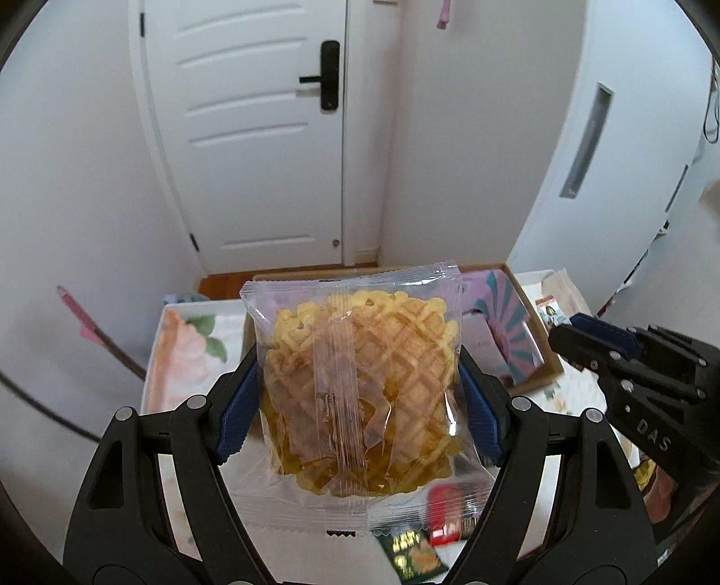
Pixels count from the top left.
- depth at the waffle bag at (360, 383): 0.087m
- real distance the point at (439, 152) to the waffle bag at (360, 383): 0.661m
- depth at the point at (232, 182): 1.019m
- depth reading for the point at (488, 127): 0.406m
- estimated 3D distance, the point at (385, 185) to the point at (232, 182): 0.658m
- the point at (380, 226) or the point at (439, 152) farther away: the point at (380, 226)
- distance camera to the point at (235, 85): 0.737m
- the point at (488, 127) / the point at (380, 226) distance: 0.946m
